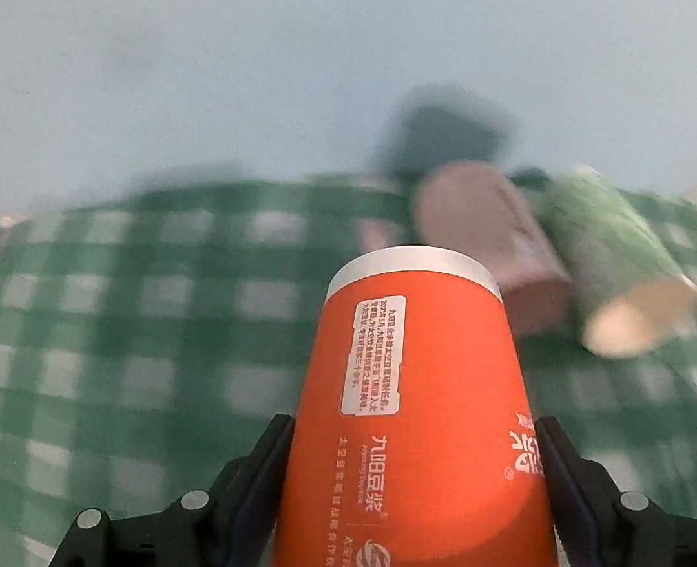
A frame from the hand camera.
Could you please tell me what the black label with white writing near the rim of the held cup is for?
The label near the rim is actually white with dark writing, rather than black with white writing.
How far back from the lens is the orange paper cup seen at (415, 461)?
7.1 centimeters
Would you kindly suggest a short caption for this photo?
Gripper holding a paper cup
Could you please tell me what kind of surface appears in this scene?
The surface is covered with a green and white checked cloth.
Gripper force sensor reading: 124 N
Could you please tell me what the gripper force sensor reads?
The gripper force sensor reads 124 N.
